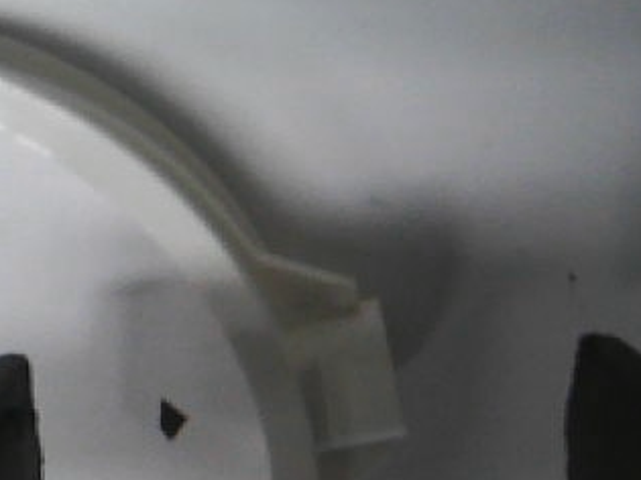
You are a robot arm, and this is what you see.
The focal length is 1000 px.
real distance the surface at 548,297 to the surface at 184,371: 5.4 cm
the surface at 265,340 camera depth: 12.4 cm
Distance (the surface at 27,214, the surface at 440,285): 5.9 cm
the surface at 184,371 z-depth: 14.8 cm
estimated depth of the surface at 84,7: 13.1 cm
